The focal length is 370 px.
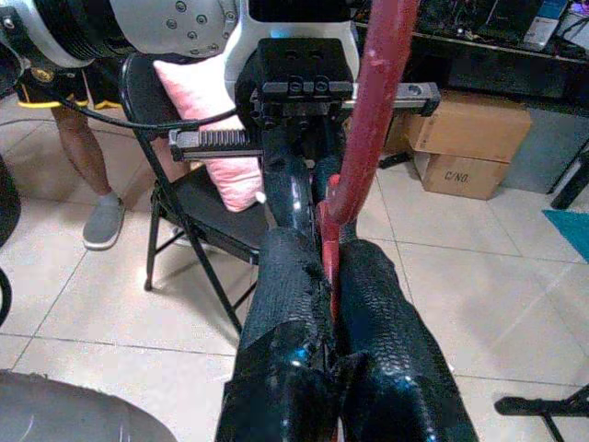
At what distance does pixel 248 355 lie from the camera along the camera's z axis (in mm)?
61

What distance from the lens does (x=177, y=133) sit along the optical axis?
199 mm

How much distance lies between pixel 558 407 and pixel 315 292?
3.891 ft

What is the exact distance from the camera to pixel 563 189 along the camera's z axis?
154.2 centimetres

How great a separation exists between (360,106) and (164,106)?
878 millimetres

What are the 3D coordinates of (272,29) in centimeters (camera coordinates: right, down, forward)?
(-0.9, -8.1, 16.1)

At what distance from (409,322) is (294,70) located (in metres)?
0.121

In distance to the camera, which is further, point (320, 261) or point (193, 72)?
point (193, 72)

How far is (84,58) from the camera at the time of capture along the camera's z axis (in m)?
0.250

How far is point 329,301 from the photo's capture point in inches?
2.72

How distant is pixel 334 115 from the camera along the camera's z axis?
0.541ft

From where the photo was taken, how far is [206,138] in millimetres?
193

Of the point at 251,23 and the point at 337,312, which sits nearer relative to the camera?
the point at 337,312

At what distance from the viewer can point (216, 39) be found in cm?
22.2

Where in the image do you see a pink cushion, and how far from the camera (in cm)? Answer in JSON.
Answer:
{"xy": [207, 101], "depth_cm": 83.8}

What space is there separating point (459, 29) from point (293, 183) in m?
1.396

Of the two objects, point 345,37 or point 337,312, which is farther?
point 345,37

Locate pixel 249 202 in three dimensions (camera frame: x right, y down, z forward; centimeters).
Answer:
(-11.1, -3.5, 92.9)
